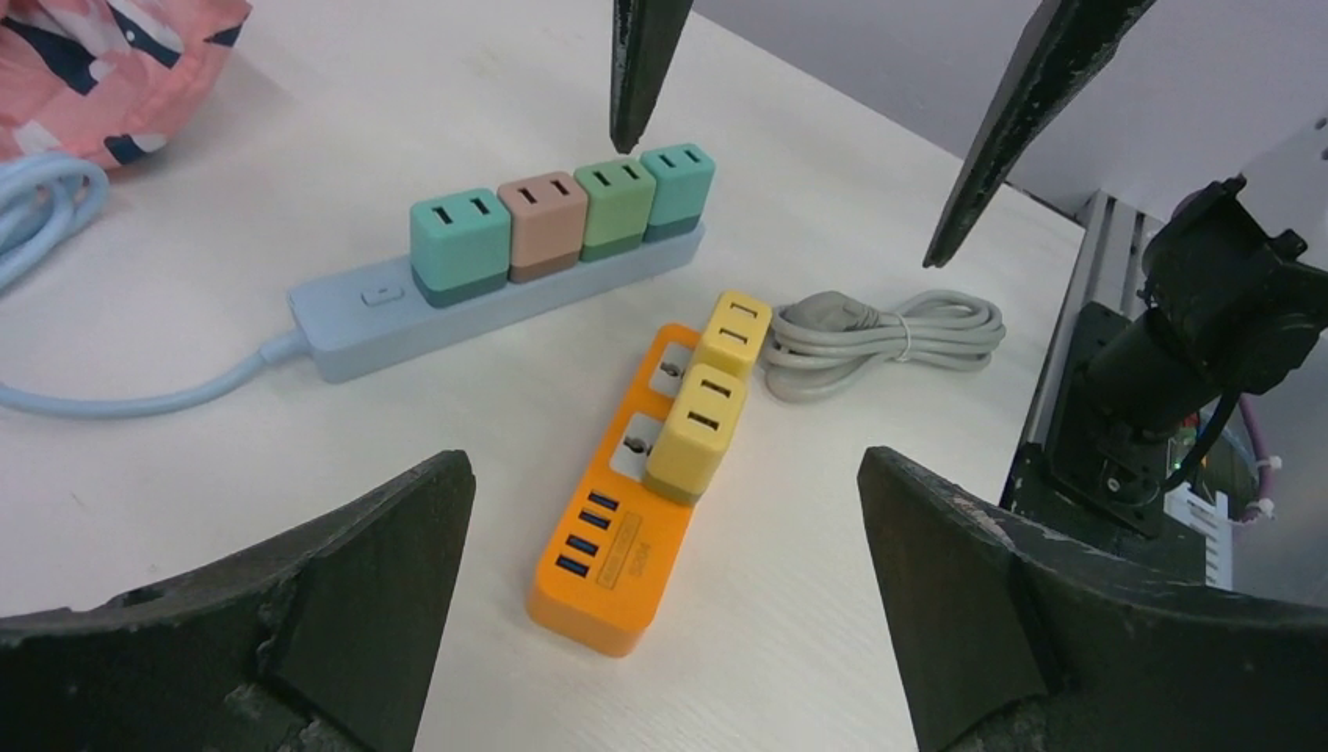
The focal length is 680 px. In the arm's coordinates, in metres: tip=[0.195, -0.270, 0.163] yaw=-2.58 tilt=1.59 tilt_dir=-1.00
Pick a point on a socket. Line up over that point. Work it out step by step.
Socket: pixel (367, 320)
Where the gripper would land: (583, 677)
Offset right in the image: about -0.114 m
Offset up in the image: about 0.138 m
Image right, in the arm's axes = (cos(yaw), sin(yaw)) = (cos(-2.58), sin(-2.58)) = (-0.846, -0.533)
Image up, in the arm's axes = (-sin(yaw), cos(yaw)) = (0.533, -0.846)
Move = offset right * image right + offset up * image up = -0.114 * (-0.846, -0.533) + 0.138 * (0.533, -0.846) = (0.170, -0.056) m
New position = tip + move = (0.195, -0.270) + (0.170, -0.056) = (0.365, -0.326) m
Length of the move = sqrt(0.170^2 + (-0.056)^2) = 0.179 m
Already lined up (within 0.02 m)? 0.179 >= 0.02, so no
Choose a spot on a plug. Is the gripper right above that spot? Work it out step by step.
Plug: pixel (462, 220)
Where the gripper would land: (583, 677)
Offset right in the image: about -0.076 m
Offset up in the image: about 0.164 m
Image right, in the arm's axes = (cos(yaw), sin(yaw)) = (cos(-2.58), sin(-2.58)) = (-0.846, -0.533)
Image up, in the arm's axes = (-sin(yaw), cos(yaw)) = (0.533, -0.846)
Move = offset right * image right + offset up * image up = -0.076 * (-0.846, -0.533) + 0.164 * (0.533, -0.846) = (0.152, -0.098) m
New position = tip + move = (0.195, -0.270) + (0.152, -0.098) = (0.347, -0.368) m
Length of the move = sqrt(0.152^2 + (-0.098)^2) = 0.181 m
Lined up (within 0.02 m)? 0.181 >= 0.02, so no
